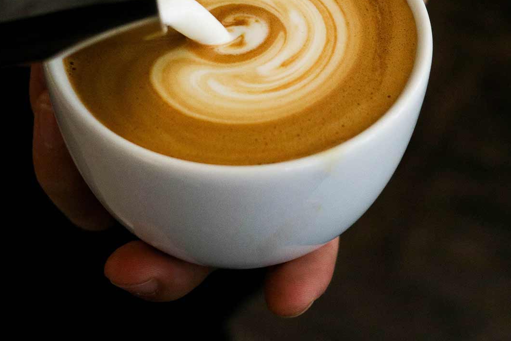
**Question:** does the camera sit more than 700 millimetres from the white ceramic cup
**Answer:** No.

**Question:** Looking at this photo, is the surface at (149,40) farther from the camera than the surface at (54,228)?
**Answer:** No.

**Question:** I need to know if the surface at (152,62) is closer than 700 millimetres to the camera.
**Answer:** Yes.

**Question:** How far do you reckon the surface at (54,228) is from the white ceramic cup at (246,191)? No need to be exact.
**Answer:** 134 millimetres.

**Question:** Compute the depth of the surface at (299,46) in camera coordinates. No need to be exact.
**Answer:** 333 millimetres.

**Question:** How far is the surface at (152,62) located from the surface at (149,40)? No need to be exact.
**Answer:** 8 millimetres.

